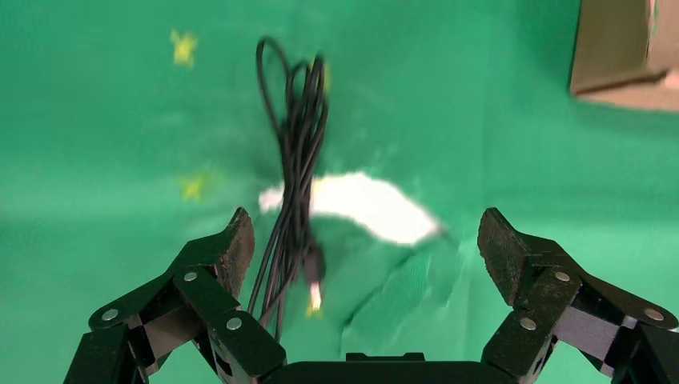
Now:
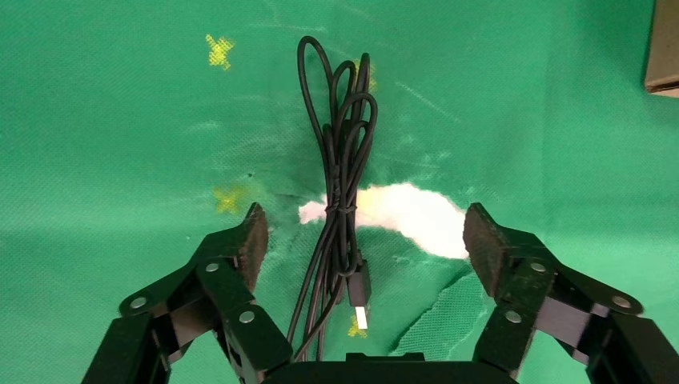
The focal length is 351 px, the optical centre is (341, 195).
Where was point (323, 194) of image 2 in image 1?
[280, 182]
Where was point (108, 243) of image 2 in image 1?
[76, 228]
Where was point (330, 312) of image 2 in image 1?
[286, 289]
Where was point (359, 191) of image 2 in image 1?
[314, 181]
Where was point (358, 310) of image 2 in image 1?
[313, 290]
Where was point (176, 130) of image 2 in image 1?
[142, 123]
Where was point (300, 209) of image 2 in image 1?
[260, 194]
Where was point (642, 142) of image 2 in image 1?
[570, 139]
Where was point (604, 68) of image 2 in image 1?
[537, 72]
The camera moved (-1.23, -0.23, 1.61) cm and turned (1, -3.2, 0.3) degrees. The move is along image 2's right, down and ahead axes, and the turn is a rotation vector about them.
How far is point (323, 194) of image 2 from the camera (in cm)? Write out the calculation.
Same point in image 1: (280, 182)
Lens distortion: small
Without the rotation = (280, 182) rotated by (-1, 3.2, -0.3) degrees = (300, 188)
Shift in x = 300 − 323 = -23 px
Pixels from centre = 300 − 341 = -41 px
Depth = (focal length × move right − pixels from centre × move ahead) ÷ shift = (351 × (-1.23) − (-41) × 1.61) ÷ (-23) = (-431.73 − (-66.01)) ÷ (-23) = -365.72 ÷ (-23) = 15.9 cm
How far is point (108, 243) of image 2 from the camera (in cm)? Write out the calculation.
Same point in image 1: (76, 228)
Lens distortion: small
Without the rotation = (76, 228) rotated by (-1, 3.2, -0.3) degrees = (105, 234)
Shift in y = 234 − 243 = -9 px, too small to triangulate
Depth ≈ 15.8 cm
